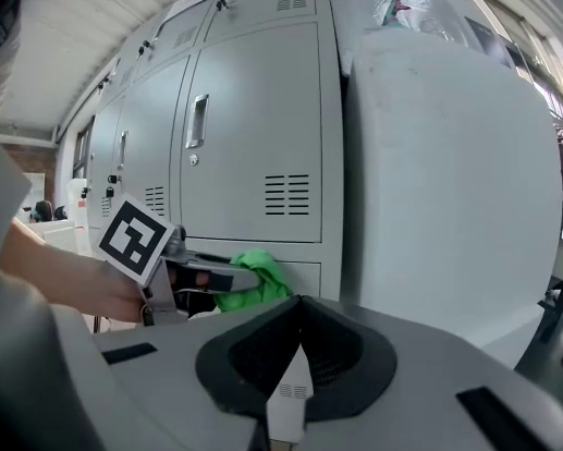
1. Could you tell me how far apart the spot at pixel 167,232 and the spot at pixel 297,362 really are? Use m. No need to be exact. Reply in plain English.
Somewhere around 0.33m.
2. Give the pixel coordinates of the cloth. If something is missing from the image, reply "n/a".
271,285
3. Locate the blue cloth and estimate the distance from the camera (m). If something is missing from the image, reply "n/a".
n/a
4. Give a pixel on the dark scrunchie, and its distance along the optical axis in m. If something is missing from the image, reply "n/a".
n/a
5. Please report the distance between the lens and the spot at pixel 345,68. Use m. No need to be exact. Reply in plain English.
I'd estimate 0.26m.
